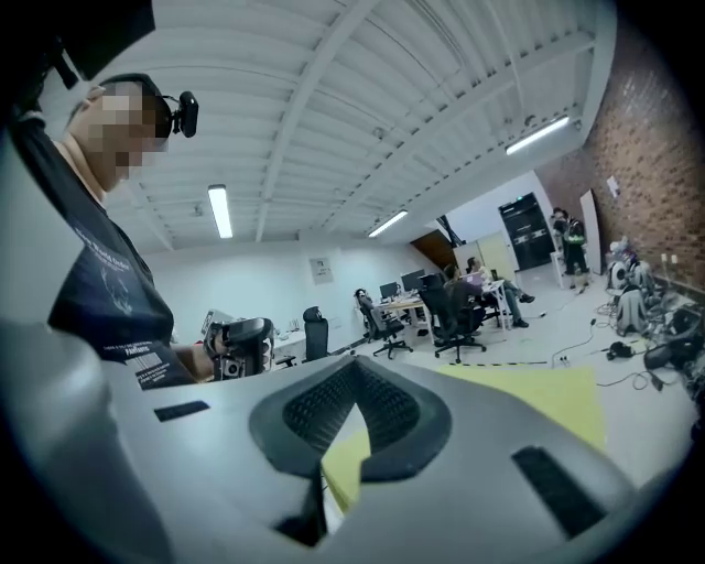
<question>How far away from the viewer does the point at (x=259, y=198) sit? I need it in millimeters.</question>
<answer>It's about 2256mm away.</answer>
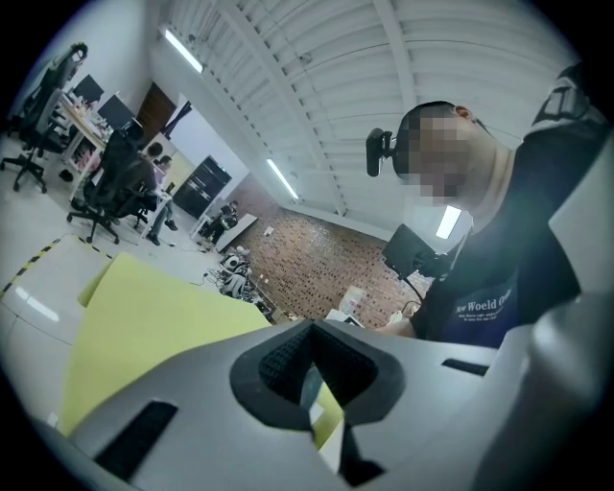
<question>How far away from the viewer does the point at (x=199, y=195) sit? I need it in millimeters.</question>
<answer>It's about 6549mm away.</answer>
